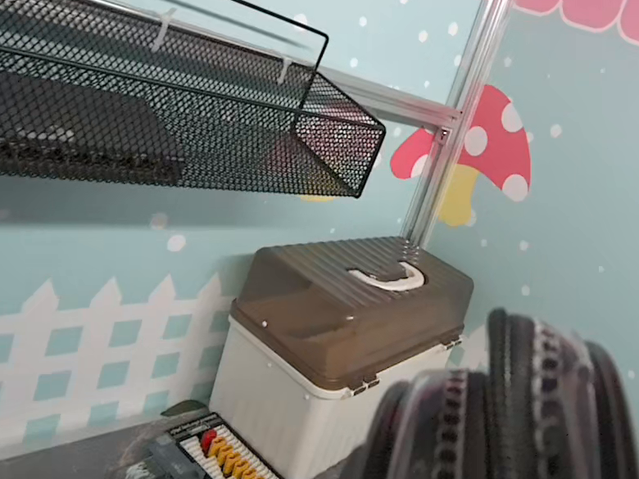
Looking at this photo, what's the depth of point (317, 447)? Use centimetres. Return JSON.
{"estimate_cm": 69.1}
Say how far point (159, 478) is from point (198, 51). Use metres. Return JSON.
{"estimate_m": 0.415}
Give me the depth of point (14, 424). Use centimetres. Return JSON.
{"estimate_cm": 71.6}
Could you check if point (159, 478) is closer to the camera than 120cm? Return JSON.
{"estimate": true}
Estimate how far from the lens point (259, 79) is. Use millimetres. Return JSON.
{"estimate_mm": 648}
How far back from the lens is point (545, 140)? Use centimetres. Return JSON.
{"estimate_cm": 78.3}
